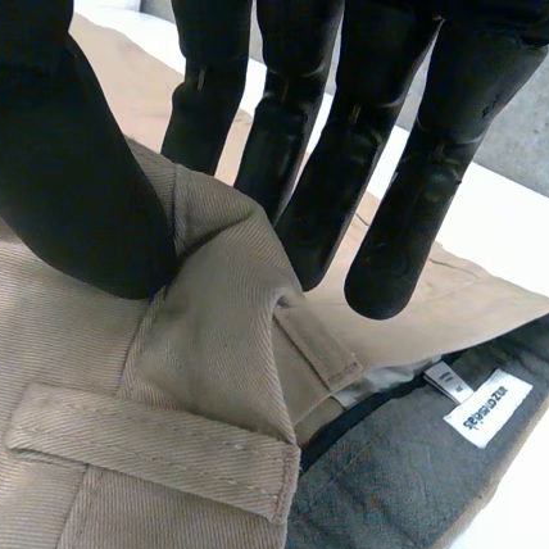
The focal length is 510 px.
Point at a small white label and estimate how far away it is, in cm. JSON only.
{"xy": [441, 377], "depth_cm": 21.2}
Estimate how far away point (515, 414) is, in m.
0.205
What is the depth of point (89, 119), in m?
0.069
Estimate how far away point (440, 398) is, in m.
0.203
